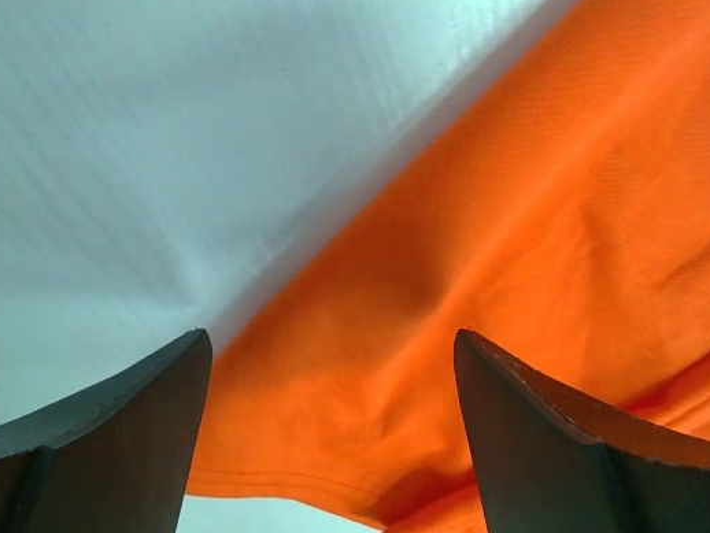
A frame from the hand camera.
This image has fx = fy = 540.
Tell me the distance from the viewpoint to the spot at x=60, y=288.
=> ~0.148 meters
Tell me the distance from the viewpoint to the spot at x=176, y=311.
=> ~0.158 meters
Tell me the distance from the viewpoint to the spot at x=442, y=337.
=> ~0.171 meters
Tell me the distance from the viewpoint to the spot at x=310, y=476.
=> ~0.211 meters
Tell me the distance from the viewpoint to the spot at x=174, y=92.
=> ~0.117 meters
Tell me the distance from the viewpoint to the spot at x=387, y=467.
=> ~0.212 meters
